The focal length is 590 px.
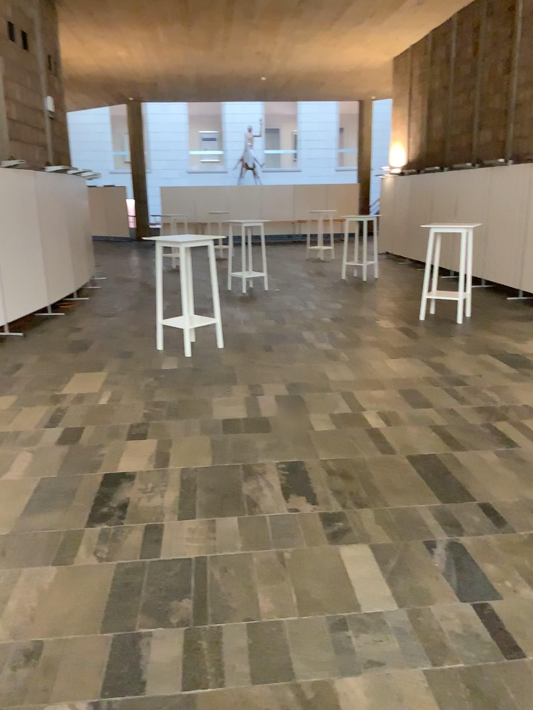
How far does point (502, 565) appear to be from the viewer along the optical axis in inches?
101

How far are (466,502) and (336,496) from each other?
2.22 feet

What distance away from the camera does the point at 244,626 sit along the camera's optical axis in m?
2.23

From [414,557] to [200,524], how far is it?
1.03 meters

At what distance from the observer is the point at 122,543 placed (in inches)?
109

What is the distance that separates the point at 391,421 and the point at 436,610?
6.47 feet

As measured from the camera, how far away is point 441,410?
4.38 m

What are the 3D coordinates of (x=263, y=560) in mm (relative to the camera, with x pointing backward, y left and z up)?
(-2627, 7, -949)

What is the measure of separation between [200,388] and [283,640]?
2.93 meters

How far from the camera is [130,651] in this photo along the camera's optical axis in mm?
2115

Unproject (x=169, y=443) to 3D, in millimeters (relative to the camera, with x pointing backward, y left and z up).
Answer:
(-3891, 633, -637)

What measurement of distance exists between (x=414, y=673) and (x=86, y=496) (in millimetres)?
1924

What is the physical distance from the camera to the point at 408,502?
3.10 meters

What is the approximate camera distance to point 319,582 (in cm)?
247

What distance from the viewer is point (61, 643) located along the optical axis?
2160 millimetres

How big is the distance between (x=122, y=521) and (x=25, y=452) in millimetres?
1168

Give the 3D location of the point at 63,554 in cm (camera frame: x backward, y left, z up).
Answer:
(-268, 92, -94)

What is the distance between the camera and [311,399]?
183 inches
